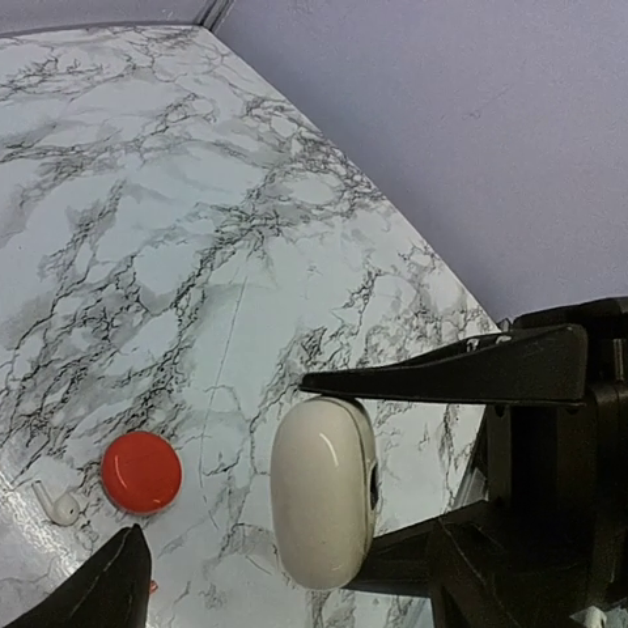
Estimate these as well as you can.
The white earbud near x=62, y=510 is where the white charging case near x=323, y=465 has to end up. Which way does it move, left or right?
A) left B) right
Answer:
A)
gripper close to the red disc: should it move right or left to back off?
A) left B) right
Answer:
B)
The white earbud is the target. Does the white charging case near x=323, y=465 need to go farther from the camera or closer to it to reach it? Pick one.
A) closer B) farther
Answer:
B)
